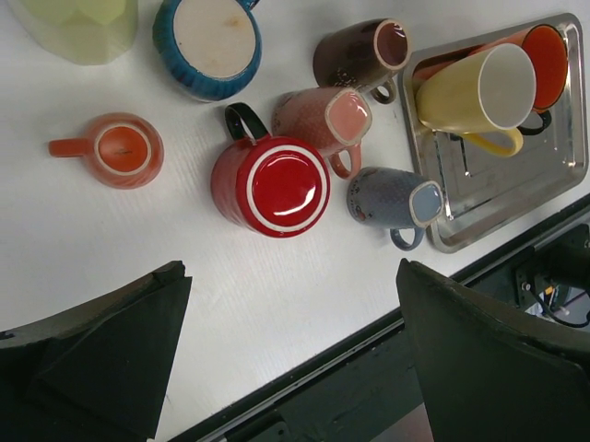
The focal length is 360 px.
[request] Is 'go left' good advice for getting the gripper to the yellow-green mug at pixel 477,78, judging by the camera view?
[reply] No
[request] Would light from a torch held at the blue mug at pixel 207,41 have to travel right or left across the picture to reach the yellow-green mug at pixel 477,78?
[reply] Right
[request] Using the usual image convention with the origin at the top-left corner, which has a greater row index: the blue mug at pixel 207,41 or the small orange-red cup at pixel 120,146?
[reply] The small orange-red cup
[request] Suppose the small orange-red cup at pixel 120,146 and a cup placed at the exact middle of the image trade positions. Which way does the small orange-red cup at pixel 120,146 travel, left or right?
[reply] Right
